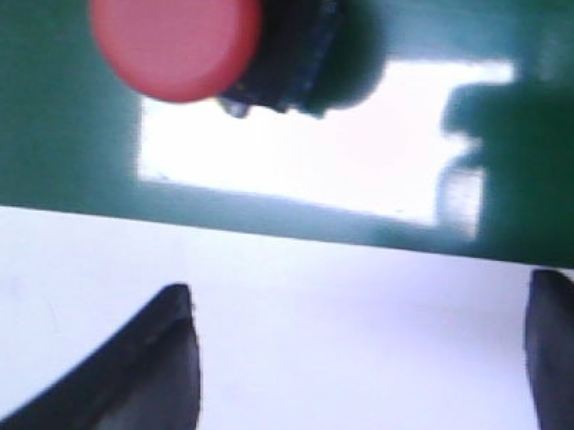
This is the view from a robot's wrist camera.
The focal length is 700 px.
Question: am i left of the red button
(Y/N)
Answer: N.

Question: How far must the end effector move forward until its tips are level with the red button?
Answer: 5.6 cm.

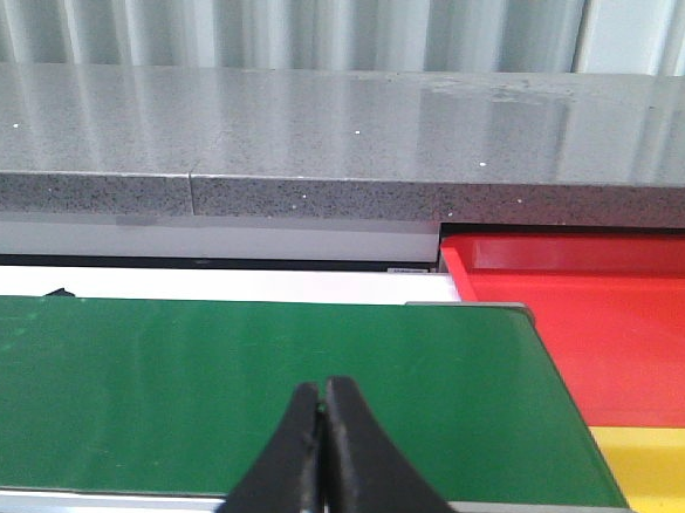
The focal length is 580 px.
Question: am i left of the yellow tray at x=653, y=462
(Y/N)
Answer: Y.

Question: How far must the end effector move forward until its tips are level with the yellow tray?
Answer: 15.9 cm.

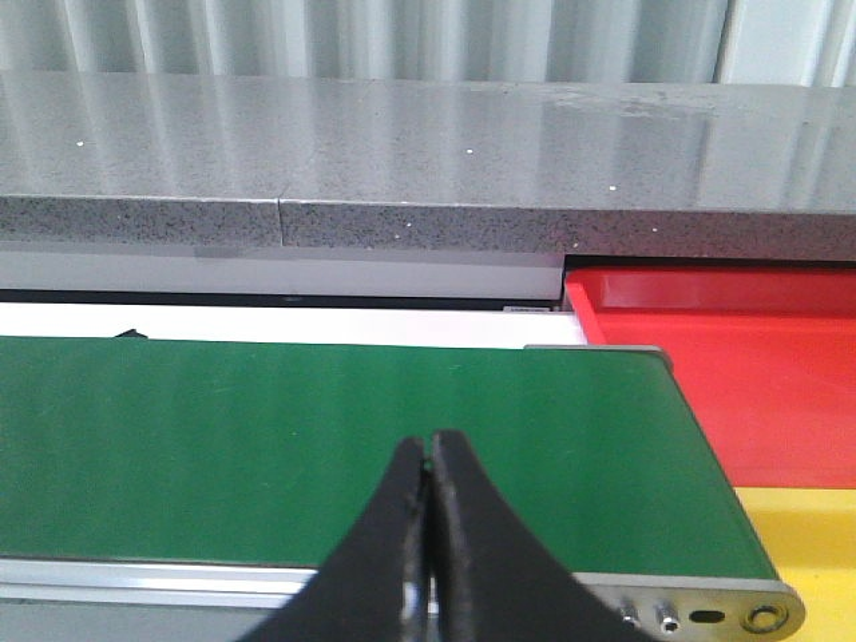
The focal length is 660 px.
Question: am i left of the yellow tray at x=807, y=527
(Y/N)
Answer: Y.

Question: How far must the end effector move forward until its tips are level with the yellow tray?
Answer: 15.9 cm.

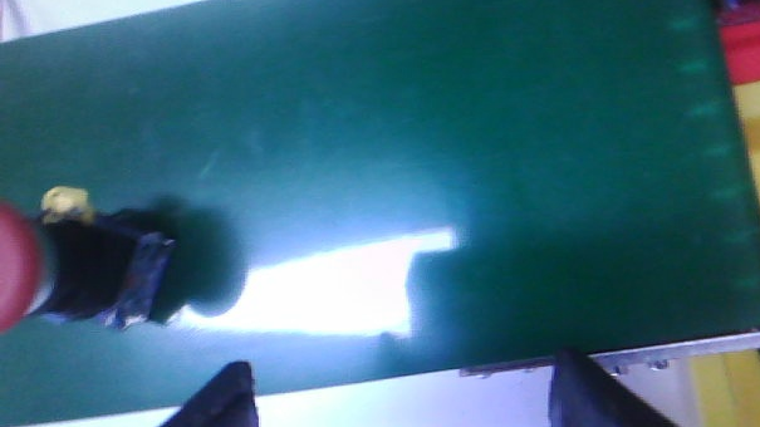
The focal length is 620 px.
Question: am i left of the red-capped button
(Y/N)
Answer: N.

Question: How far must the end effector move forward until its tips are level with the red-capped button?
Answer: 4.9 cm.

